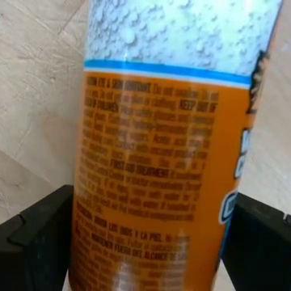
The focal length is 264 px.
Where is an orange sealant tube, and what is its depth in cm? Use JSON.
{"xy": [171, 162], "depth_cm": 6.1}
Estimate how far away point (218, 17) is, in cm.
5.3
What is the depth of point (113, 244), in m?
0.067
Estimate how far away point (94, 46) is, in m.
0.064
